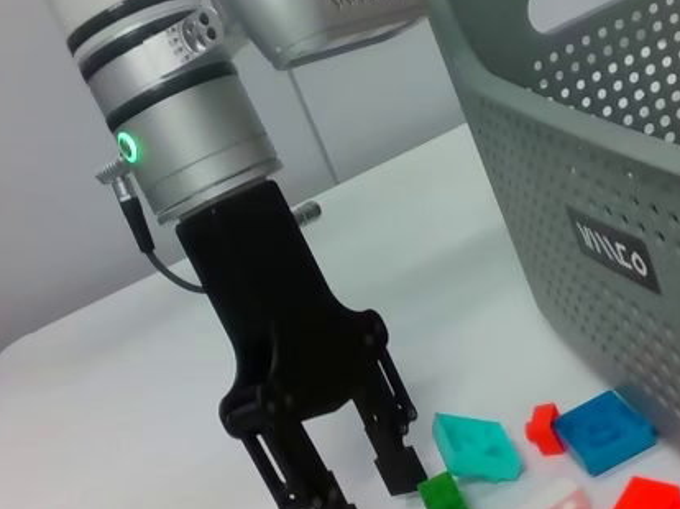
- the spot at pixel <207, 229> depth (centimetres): 39
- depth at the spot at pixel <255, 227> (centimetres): 39
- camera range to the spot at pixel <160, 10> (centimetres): 38
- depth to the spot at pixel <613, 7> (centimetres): 52
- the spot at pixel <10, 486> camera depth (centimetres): 60
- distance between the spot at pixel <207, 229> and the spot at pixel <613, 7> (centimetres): 27
